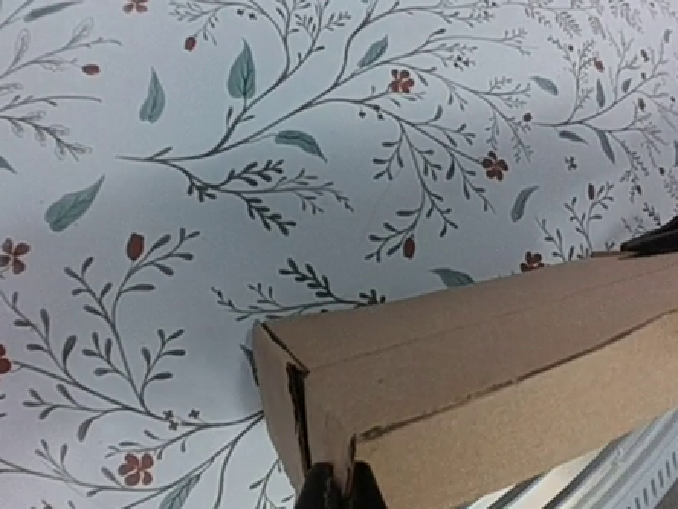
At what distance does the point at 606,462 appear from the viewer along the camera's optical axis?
304mm

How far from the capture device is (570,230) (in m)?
0.311

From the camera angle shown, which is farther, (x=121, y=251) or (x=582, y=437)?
(x=121, y=251)

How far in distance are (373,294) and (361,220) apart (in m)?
0.036

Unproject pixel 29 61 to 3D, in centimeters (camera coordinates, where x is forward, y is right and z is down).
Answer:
(19.8, -14.2, -8.6)

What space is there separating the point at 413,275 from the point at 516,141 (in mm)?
114

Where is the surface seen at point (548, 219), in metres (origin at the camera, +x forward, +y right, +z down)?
(0.304, 0.130, -0.020)

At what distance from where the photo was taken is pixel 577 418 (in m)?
0.145

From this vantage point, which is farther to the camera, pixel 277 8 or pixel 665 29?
pixel 665 29

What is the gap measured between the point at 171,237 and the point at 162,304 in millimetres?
29

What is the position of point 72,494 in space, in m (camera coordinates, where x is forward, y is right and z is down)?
(0.188, -0.113, 0.104)

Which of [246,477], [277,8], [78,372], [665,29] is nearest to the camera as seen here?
[78,372]

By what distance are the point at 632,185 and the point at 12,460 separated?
0.416 metres

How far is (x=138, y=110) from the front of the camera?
21.7 centimetres

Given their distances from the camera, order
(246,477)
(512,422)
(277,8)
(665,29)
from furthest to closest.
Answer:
(665,29), (277,8), (246,477), (512,422)

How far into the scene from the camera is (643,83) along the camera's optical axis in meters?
0.372

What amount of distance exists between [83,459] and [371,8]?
272 millimetres

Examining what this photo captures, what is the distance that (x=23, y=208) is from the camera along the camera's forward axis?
0.194m

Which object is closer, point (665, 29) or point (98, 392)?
point (98, 392)

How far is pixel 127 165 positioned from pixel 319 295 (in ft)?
0.346

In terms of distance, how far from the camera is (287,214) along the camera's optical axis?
24.0cm

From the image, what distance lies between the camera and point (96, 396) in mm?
198

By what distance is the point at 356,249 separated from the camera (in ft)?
0.826
